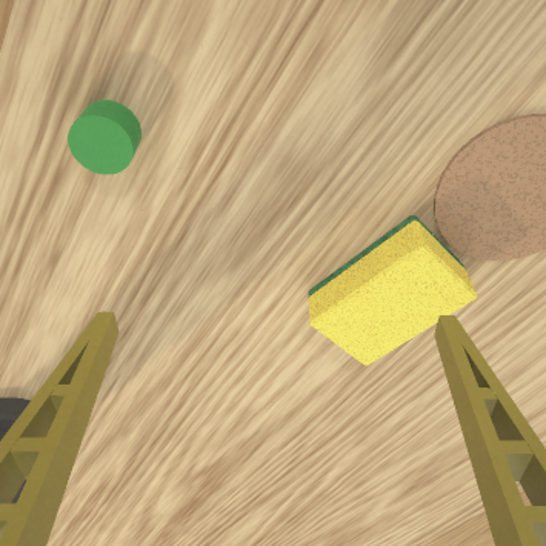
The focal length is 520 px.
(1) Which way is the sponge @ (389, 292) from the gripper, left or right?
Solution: Right, no doubt.
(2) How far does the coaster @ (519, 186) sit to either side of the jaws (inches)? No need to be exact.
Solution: It's 6 inches right.
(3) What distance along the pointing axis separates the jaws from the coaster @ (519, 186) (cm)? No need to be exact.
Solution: About 18 centimetres along the axis.
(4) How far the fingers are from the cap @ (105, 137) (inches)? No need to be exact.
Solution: Close to 7 inches.
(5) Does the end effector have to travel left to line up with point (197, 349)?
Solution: yes
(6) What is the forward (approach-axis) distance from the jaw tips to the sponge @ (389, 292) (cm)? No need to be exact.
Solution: 15 centimetres or so.
